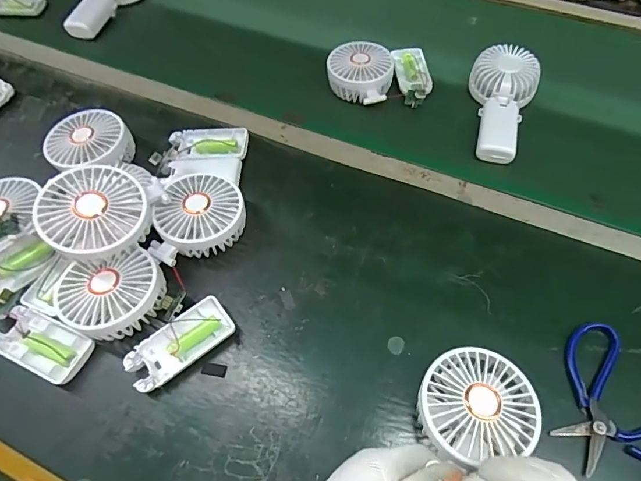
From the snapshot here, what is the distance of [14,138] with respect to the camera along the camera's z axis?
58.9 cm

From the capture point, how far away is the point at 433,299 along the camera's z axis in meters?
0.408

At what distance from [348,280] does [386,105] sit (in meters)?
0.269

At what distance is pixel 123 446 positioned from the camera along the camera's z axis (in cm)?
37.1

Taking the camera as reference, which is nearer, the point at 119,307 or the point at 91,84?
the point at 119,307

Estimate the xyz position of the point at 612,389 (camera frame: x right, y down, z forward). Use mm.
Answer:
(249, 128, 336)

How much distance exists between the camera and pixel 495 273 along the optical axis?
0.408 m

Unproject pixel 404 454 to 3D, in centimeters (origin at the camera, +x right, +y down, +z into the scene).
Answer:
(6.2, 15.6, 30.2)

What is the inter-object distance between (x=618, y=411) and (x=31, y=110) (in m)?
0.759

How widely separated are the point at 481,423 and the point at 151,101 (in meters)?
0.558

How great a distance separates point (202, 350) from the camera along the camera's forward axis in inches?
15.67

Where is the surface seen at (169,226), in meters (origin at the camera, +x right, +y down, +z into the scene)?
(-0.147, -0.014, 0.432)

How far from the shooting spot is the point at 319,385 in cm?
38.1

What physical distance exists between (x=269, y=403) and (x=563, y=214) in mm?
359

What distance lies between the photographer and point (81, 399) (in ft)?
1.317

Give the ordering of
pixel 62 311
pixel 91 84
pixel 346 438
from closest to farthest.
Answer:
pixel 346 438, pixel 62 311, pixel 91 84

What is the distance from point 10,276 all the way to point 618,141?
30.65 inches

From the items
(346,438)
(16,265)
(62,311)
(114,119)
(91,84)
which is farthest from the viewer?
(91,84)

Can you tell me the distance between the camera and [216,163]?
502 millimetres

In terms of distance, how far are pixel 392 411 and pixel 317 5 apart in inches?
26.81

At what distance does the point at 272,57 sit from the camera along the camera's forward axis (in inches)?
25.17

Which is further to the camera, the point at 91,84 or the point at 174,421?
the point at 91,84

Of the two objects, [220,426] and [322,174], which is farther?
[322,174]
